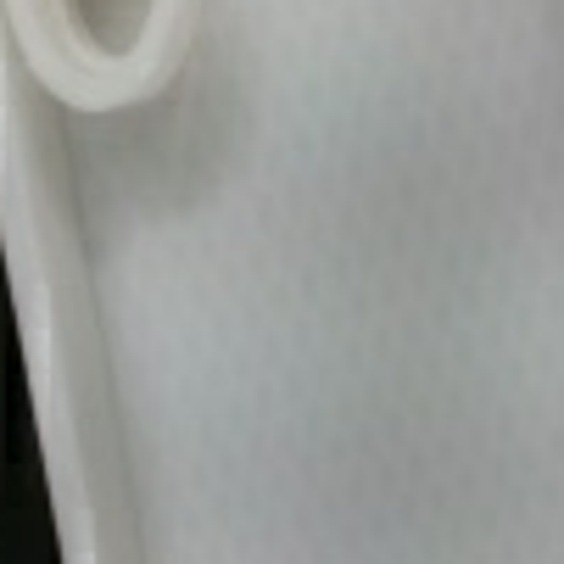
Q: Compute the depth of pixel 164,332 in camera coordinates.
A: 7.7 inches.
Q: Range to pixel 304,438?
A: 7.6 inches.
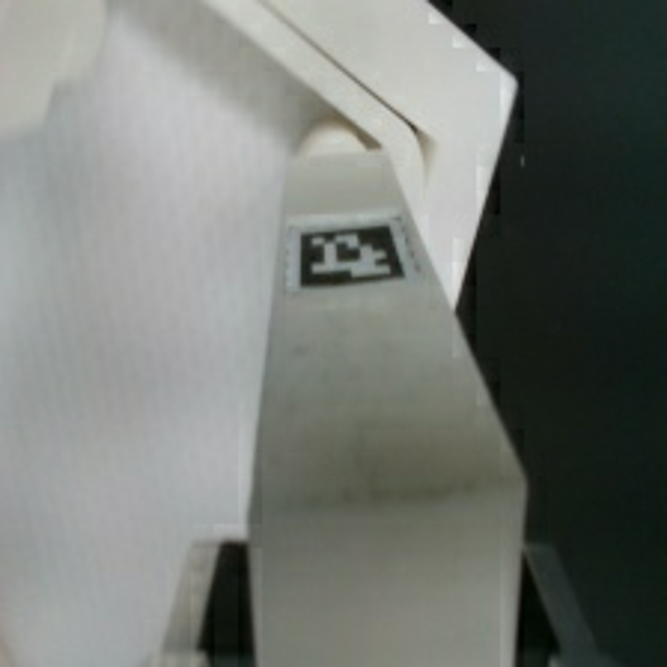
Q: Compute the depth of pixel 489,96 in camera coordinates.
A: 6.2 inches.
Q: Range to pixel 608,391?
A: 8.5 inches.
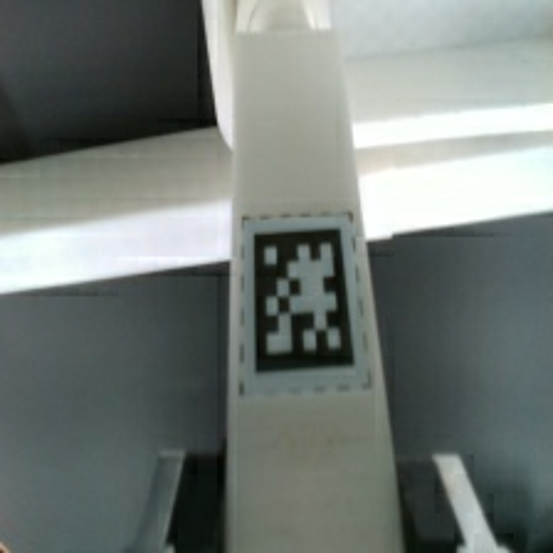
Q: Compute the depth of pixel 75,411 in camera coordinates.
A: 11.3 inches.
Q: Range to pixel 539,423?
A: 11.5 inches.
